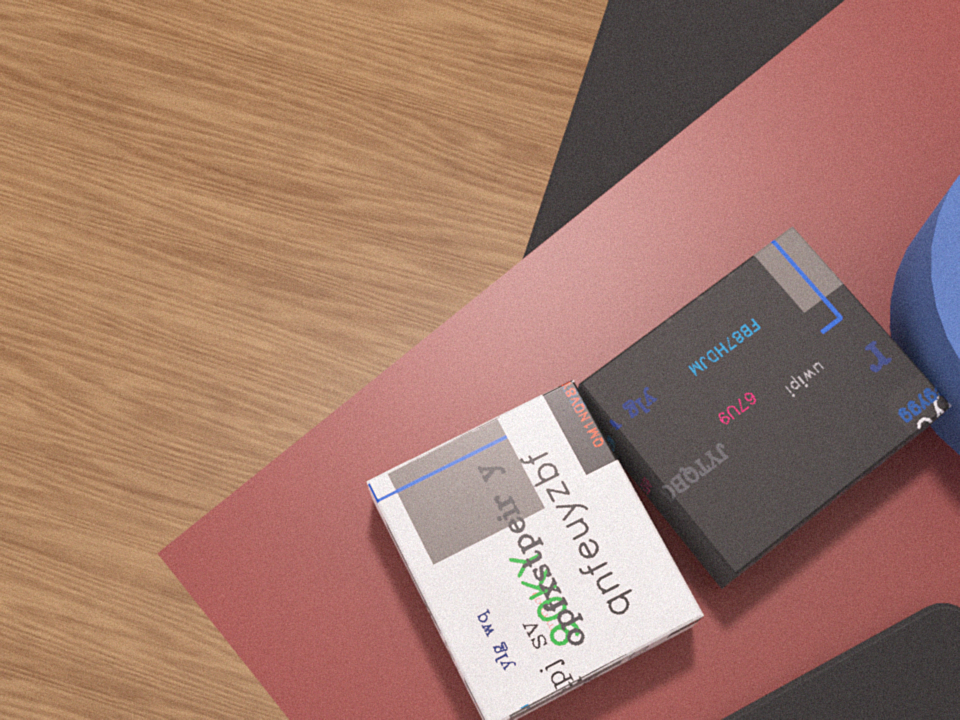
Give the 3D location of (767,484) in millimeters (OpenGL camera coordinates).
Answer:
(87, -38, -447)

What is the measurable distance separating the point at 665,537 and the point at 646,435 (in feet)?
0.13

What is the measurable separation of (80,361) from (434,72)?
0.44m

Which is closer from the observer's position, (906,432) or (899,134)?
(906,432)

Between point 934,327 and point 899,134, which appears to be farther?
point 899,134

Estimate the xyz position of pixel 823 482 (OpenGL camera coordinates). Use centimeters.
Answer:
(10.4, -3.7, -44.7)

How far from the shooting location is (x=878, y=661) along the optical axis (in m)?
0.45

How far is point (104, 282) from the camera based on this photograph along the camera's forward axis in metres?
1.39

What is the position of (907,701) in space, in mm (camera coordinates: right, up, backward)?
(129, -103, -446)

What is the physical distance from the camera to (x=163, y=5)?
1.48 m

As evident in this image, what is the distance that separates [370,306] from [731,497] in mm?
958

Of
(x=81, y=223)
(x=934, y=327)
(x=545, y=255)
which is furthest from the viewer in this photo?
(x=81, y=223)

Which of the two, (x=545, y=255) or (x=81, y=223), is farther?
(x=81, y=223)

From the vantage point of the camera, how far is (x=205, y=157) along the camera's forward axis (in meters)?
1.43

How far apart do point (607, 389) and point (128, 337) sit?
989mm

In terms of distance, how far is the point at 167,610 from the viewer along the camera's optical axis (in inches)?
51.14

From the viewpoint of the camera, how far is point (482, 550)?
44.3 centimetres

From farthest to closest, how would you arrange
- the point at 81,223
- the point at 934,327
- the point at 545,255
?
the point at 81,223, the point at 545,255, the point at 934,327

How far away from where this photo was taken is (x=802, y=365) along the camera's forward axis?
459 mm

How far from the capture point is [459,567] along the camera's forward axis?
441mm

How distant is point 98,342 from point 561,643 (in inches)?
40.04

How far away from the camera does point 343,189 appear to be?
141.9 cm

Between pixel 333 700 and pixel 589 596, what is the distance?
86mm
